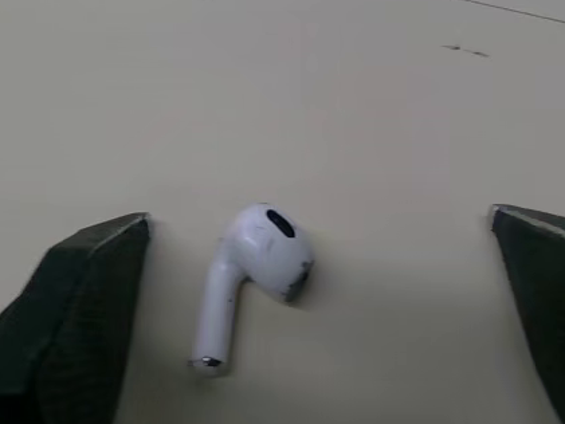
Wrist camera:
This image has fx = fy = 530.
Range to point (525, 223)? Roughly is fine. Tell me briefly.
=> Around 90 millimetres.
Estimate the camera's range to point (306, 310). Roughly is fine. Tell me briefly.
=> About 100 millimetres.
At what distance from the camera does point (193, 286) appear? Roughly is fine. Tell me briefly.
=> Its depth is about 100 millimetres.
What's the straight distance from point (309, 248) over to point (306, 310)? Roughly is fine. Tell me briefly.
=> It comes to 12 millimetres.
